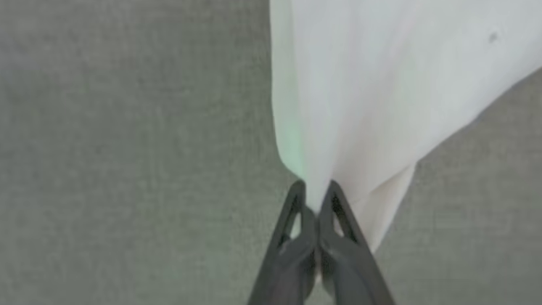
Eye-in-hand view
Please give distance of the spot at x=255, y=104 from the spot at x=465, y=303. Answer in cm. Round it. Approx. 14 centimeters.
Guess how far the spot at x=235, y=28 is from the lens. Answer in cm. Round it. Approx. 14 centimeters.
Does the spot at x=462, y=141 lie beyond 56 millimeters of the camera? Yes.
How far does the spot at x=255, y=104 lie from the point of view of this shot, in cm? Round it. Approx. 14 centimeters.
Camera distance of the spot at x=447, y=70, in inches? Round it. Approx. 5 inches.
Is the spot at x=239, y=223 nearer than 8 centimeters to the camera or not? No.
